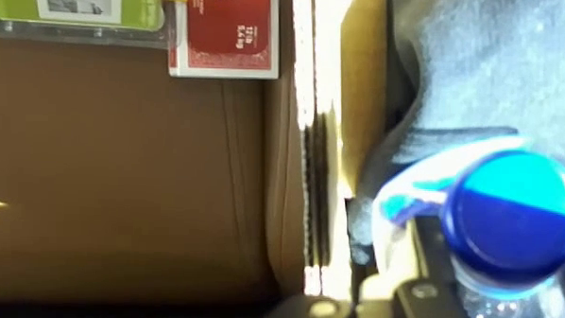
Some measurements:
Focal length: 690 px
In terms of distance to the camera, between point (328, 158) and point (182, 224) the larger belongs to point (182, 224).
Between point (458, 9) and point (91, 201), the one more in the foreground is point (458, 9).
The photo places point (126, 297) at a depth of 0.513 meters.
Relative to the camera, point (118, 206) sits at a depth of 0.478 meters.
Relative to the camera, point (33, 97) sits at a depth of 0.451 meters.
The vector from point (91, 201) to point (33, 97) has a length of 0.074 meters.
